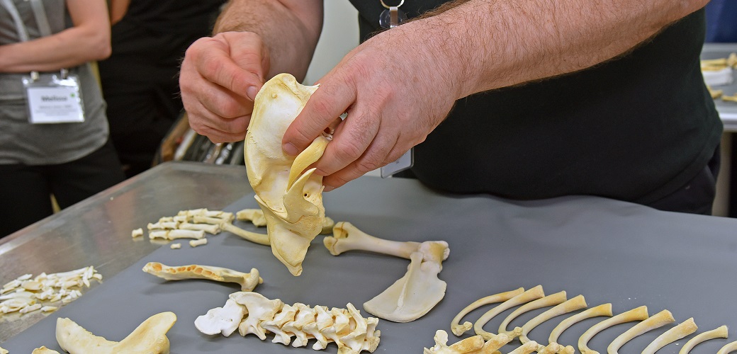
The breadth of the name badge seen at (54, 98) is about 0.3 ft.
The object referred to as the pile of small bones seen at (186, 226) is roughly 0.4 ft long.
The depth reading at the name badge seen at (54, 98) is 5.1 ft.
